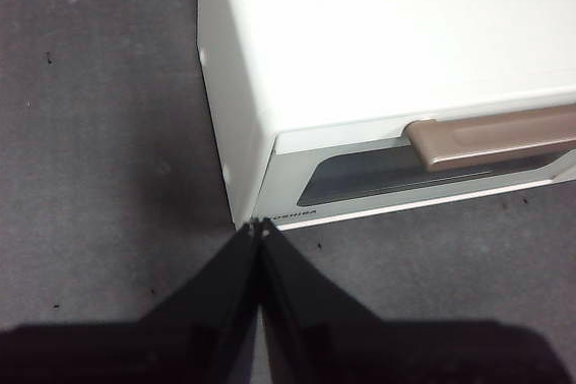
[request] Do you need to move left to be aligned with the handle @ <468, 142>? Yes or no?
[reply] no
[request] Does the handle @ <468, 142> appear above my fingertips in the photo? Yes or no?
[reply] yes
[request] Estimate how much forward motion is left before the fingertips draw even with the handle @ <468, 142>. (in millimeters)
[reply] approximately 124 millimeters
